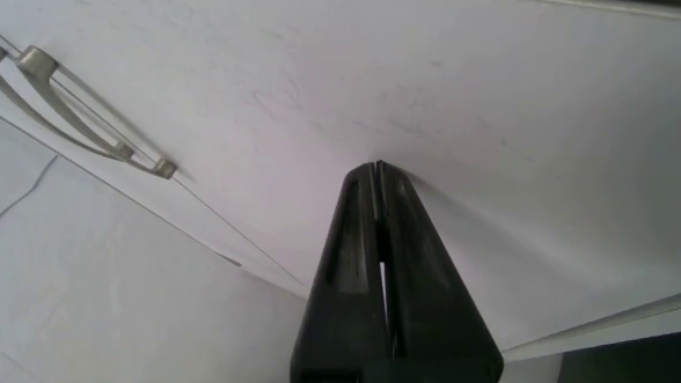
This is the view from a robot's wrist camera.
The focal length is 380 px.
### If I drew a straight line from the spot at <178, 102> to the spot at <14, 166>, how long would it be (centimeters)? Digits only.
155.0

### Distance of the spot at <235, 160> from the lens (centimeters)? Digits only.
20.9

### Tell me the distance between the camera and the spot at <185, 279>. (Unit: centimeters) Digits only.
101.8

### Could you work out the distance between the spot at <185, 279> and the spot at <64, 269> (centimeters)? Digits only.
40.9

